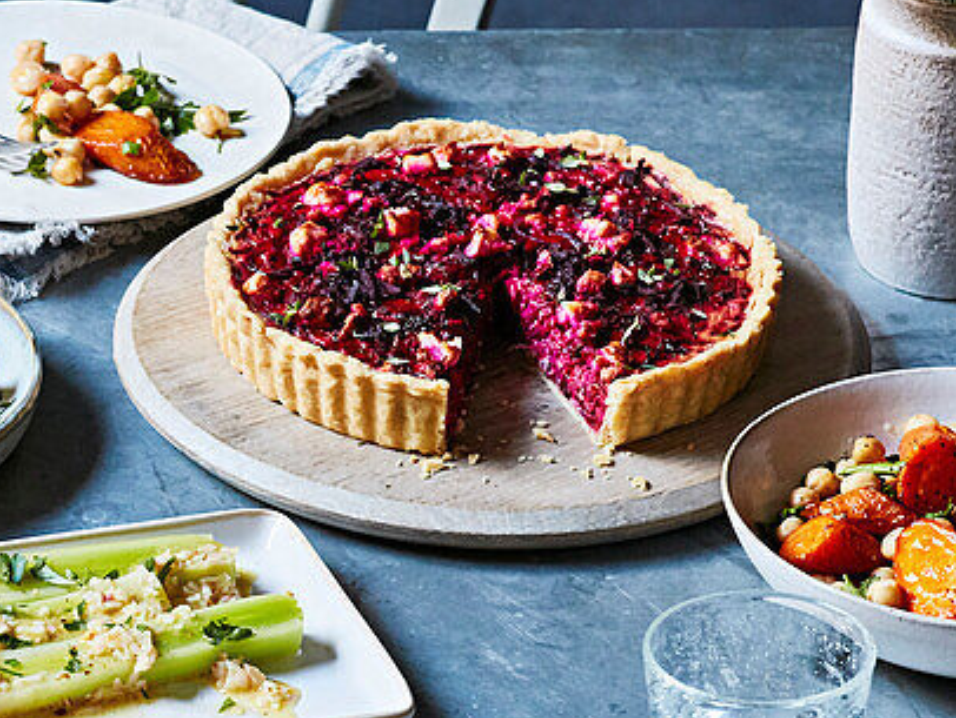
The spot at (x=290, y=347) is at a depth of 1.76 m.
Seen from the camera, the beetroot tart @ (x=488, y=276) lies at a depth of 1.82 m.
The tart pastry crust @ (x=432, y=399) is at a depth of 1.73 m.
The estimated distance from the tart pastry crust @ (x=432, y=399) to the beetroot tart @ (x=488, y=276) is 0.11 m.
